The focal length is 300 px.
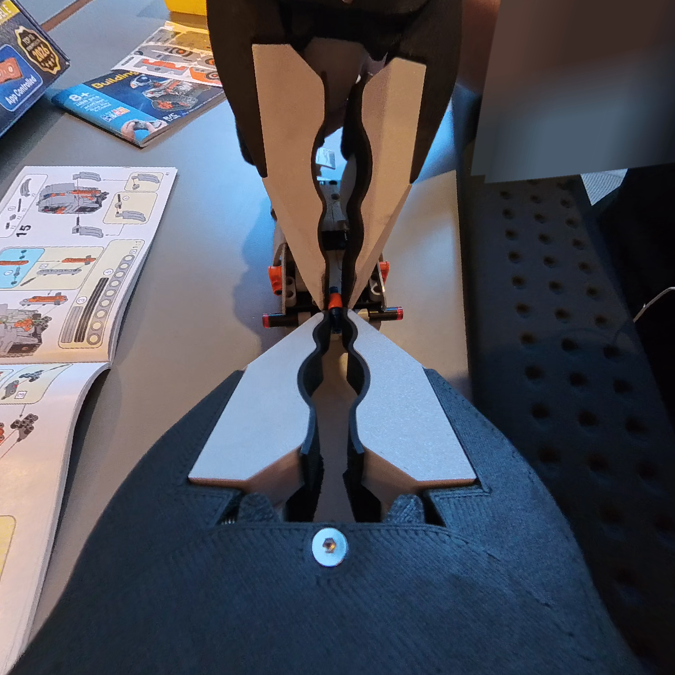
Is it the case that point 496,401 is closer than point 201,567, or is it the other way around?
point 201,567

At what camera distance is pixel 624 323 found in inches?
7.04

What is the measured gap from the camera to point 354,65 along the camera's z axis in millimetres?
131

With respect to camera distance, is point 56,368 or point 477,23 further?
point 477,23

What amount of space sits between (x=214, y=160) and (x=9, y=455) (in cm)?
25.5

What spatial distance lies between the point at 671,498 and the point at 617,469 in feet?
0.078

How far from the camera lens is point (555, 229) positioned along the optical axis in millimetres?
214

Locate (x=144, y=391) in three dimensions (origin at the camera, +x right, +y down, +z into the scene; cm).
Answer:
(-11.1, 3.2, 17.1)

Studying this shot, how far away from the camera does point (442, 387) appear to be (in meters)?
0.088

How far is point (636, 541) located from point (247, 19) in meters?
0.254

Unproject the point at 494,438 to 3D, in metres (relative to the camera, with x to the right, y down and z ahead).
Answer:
(0.039, 0.025, 0.073)

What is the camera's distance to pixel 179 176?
258 millimetres

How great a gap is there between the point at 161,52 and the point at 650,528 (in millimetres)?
588

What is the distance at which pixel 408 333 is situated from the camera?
0.195m

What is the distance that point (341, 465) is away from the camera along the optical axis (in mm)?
157

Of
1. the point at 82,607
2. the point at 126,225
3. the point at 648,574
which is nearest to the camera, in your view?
the point at 82,607

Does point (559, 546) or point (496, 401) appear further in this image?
point (496, 401)

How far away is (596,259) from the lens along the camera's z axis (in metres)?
0.202

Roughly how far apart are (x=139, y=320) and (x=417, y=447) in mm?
195

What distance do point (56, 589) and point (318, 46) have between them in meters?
0.258

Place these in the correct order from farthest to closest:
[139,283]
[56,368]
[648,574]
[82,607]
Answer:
1. [139,283]
2. [56,368]
3. [648,574]
4. [82,607]

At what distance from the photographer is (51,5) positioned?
40.8 cm

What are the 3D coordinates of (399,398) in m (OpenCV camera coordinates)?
(0.018, 0.018, 0.085)
